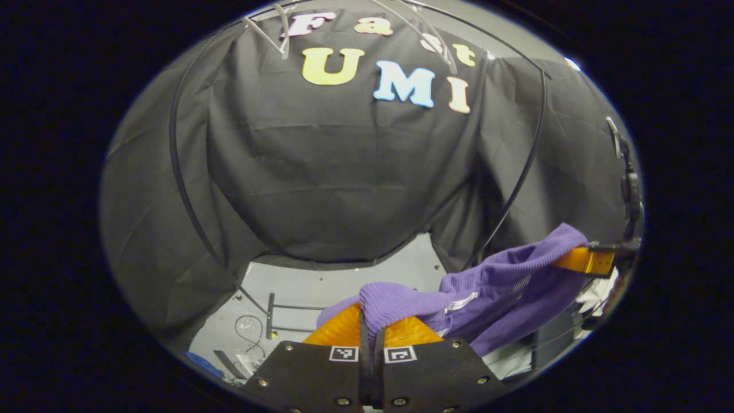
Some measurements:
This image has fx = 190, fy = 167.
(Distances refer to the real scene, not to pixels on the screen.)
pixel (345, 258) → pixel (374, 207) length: 44 cm
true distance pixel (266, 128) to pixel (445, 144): 107 cm
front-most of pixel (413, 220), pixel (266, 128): pixel (266, 128)
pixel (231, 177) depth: 79 cm
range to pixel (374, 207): 111 cm
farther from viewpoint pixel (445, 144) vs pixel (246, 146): pixel (445, 144)
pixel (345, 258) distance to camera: 119 cm
